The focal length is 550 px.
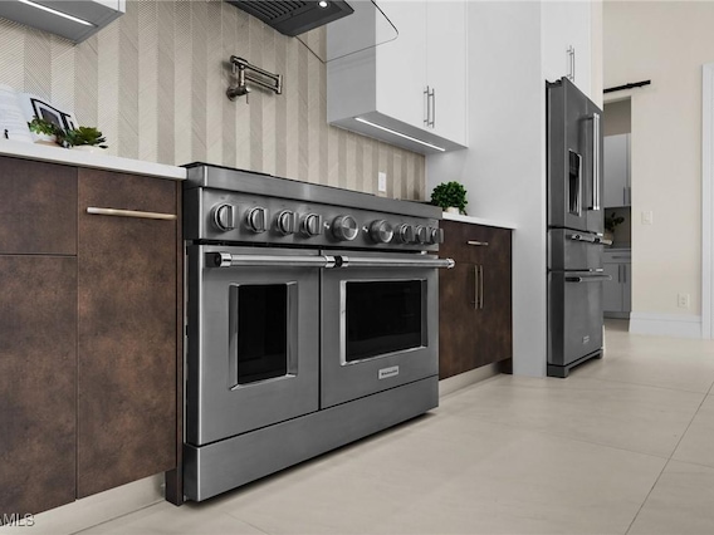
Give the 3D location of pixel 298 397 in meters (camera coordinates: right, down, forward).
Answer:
(-0.18, 0.39, 1.65)

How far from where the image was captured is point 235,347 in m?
1.48

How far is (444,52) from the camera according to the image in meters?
3.03

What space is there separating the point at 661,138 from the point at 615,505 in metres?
4.56

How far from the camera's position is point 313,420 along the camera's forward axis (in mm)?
1702

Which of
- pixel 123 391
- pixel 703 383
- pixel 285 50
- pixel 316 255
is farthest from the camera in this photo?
pixel 703 383

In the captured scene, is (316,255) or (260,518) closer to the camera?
(260,518)

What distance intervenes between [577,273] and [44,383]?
286 cm

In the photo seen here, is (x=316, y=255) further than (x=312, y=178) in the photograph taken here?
No

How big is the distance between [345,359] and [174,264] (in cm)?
68

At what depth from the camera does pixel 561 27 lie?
335 centimetres

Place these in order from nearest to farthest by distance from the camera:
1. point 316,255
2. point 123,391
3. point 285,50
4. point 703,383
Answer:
1. point 123,391
2. point 316,255
3. point 285,50
4. point 703,383

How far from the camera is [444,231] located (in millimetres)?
2549

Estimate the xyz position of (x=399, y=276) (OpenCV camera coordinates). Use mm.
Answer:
(161, 36, 2094)

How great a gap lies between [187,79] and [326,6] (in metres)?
0.64

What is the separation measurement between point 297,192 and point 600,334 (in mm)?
2810

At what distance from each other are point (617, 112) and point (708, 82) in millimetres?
1738

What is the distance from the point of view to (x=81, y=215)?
1215 mm

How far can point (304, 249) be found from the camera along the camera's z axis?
1685mm

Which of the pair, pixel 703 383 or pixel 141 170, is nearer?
pixel 141 170

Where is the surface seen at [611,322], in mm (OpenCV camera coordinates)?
(2912, 626, 6295)

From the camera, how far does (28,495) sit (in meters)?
1.12

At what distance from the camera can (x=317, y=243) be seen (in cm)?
172
